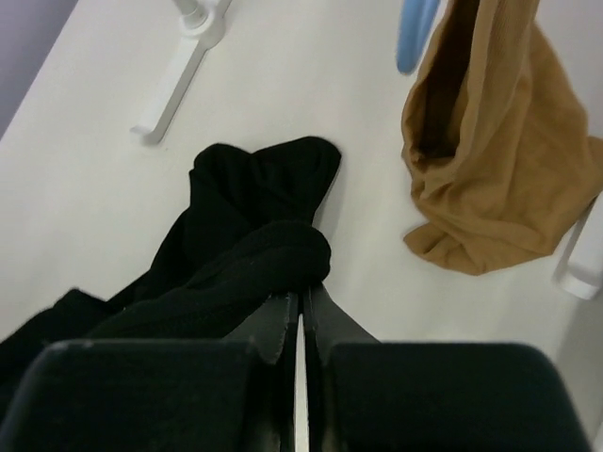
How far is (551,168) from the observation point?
318 millimetres

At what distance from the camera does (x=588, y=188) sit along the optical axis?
303mm

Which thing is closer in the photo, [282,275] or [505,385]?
[505,385]

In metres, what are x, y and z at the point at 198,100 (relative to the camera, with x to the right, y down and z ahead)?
(-0.142, -0.173, 0.489)

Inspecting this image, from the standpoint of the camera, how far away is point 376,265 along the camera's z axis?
372 millimetres

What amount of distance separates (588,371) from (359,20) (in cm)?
43.7

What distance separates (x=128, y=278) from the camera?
45.1 cm

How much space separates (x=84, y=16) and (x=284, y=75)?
397mm

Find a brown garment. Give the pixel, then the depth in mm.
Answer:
[499,161], 325 mm

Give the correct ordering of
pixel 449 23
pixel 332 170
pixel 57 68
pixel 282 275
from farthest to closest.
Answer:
pixel 57 68, pixel 332 170, pixel 449 23, pixel 282 275

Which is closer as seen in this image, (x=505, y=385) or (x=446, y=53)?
(x=505, y=385)

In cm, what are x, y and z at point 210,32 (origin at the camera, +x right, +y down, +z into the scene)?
(-12.6, -26.4, 48.9)

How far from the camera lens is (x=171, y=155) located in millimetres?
479

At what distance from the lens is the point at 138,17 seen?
0.562 meters

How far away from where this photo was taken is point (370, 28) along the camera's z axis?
44.3 centimetres

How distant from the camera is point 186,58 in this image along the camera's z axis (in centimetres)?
48.8

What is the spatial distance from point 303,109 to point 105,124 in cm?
29.7

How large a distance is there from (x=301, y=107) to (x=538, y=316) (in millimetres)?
330
